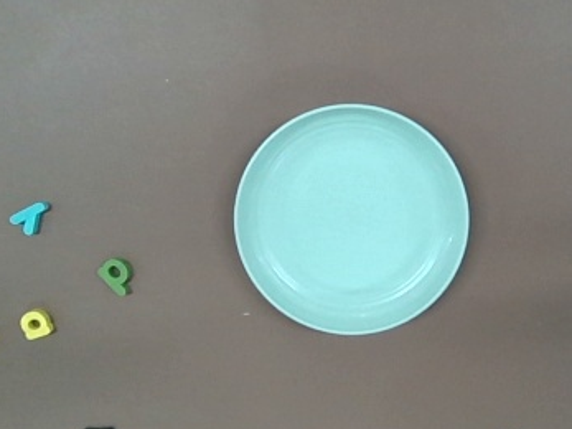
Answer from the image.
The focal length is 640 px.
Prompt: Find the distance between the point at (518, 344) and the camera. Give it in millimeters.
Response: 561 mm or so.

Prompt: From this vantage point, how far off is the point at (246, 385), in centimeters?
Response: It's about 60.3 cm away.

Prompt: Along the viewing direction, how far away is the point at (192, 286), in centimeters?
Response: It's 59.1 cm away.

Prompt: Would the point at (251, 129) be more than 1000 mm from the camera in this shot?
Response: No

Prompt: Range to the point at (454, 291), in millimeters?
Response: Maybe 560 mm.

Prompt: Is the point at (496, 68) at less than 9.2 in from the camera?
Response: No

